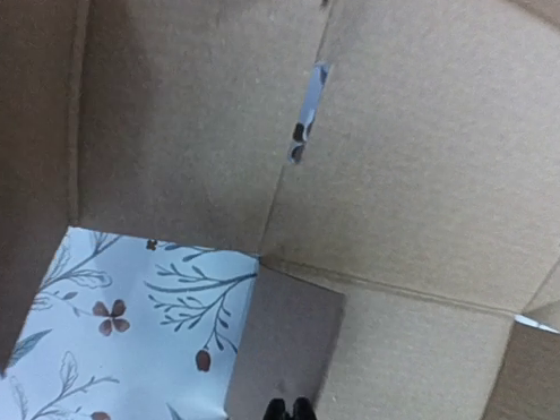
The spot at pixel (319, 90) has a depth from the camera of 4.0 inches.
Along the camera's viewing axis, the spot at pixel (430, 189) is 4.4 inches out.
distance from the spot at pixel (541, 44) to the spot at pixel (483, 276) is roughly 3.2 inches
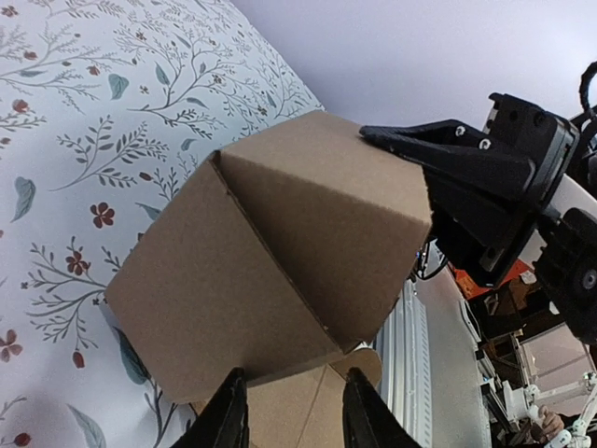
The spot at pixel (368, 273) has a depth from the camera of 3.0 inches.
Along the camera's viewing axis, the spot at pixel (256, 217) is 3.1 inches out.
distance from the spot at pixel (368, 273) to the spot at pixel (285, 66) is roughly 23.5 inches
